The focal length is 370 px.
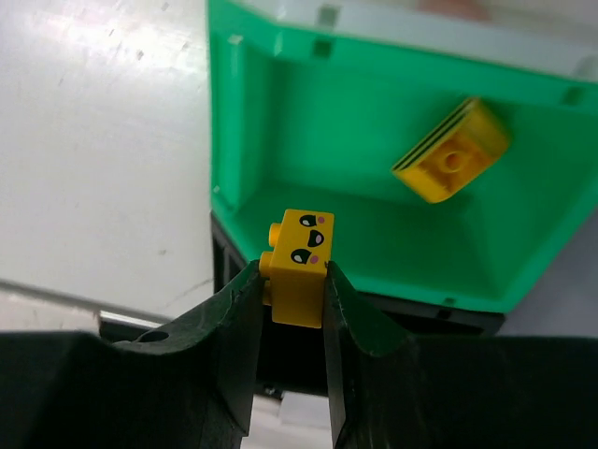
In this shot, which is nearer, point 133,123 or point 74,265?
point 133,123

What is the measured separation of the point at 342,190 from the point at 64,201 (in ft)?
0.708

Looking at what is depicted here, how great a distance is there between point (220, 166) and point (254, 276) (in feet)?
0.339

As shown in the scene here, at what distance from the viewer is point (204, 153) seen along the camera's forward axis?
0.246m

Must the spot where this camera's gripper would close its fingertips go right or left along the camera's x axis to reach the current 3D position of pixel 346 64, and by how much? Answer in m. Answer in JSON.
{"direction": "right", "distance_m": 0.019}

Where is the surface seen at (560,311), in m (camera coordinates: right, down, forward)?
(0.198, 0.070, 0.283)

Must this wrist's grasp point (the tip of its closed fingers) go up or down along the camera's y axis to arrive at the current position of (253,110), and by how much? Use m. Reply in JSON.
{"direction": "up", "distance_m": 0.076}

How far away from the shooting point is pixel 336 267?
0.434 feet

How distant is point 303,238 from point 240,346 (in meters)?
0.051

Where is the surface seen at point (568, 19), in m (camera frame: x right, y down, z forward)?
(0.124, -0.096, 0.172)

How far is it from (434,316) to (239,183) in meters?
0.130

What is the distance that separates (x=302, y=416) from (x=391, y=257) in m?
0.330

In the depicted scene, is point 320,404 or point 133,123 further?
point 320,404

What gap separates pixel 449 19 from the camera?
119mm

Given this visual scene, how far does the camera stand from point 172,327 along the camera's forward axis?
8.2 cm

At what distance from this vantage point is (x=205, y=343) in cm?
6.7

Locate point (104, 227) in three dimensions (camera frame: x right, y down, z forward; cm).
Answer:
(-16.4, 0.4, 29.7)

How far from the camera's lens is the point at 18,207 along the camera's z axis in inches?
11.50

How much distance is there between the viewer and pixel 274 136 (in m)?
0.224

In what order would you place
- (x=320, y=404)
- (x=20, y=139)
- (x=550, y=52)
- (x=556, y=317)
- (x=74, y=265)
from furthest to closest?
(x=320, y=404) > (x=74, y=265) > (x=556, y=317) > (x=20, y=139) > (x=550, y=52)

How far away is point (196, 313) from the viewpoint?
0.091 m

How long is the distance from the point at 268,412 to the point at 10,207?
1.195ft

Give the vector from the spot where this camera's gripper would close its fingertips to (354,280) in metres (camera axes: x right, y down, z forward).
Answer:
(0.031, 0.012, 0.044)

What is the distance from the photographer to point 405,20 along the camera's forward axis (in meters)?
0.119

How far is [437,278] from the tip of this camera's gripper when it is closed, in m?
0.093

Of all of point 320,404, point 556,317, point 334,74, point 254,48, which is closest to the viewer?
point 254,48

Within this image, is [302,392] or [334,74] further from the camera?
[302,392]
